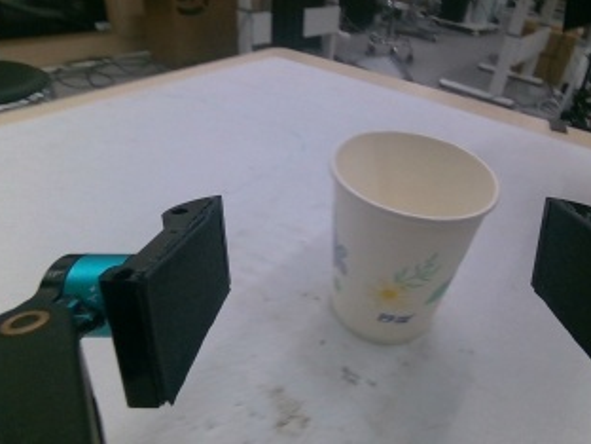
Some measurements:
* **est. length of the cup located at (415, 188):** 97 mm.
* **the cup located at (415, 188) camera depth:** 203 mm.
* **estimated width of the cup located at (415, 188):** 56 mm.
